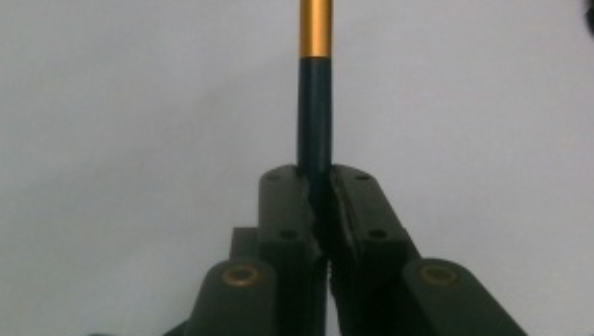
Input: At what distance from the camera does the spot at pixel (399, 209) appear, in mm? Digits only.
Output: 167
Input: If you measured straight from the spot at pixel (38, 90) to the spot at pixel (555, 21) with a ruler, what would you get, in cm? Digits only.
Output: 22.6
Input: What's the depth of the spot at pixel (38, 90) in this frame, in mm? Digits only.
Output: 139
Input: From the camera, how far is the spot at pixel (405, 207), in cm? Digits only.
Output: 16.8
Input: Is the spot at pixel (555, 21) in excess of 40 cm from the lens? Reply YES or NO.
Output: NO
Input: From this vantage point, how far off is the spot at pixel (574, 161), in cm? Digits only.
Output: 20.0
